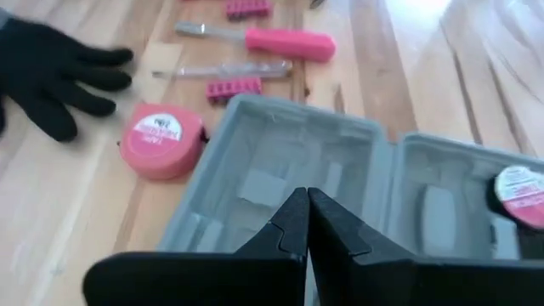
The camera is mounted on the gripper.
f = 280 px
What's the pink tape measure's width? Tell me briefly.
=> Maybe 0.060 m.
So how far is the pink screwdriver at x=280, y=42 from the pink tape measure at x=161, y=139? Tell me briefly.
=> Approximately 0.146 m.
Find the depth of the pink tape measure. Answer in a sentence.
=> It's about 0.211 m away.
